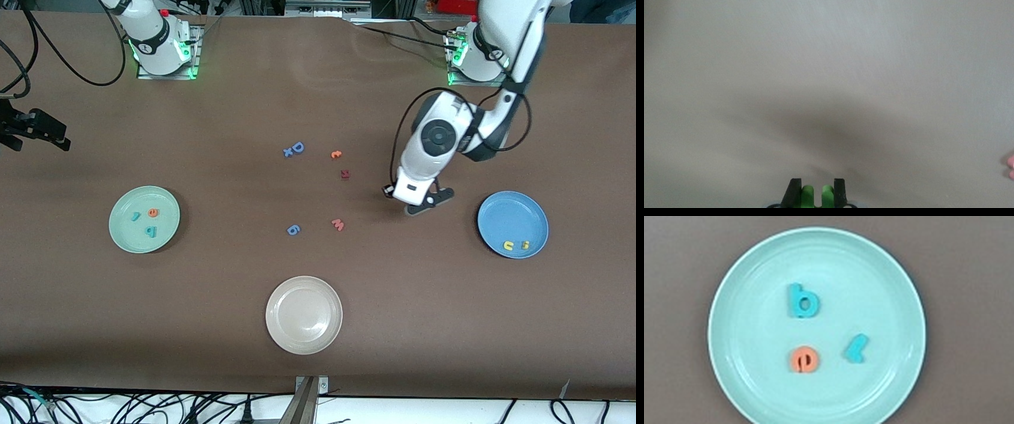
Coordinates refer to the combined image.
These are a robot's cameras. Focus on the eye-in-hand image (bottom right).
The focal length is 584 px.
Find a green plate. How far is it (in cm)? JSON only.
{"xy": [819, 417], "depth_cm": 55.6}
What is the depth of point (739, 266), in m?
0.526
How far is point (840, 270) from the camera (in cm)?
54.0
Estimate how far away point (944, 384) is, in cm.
55.3
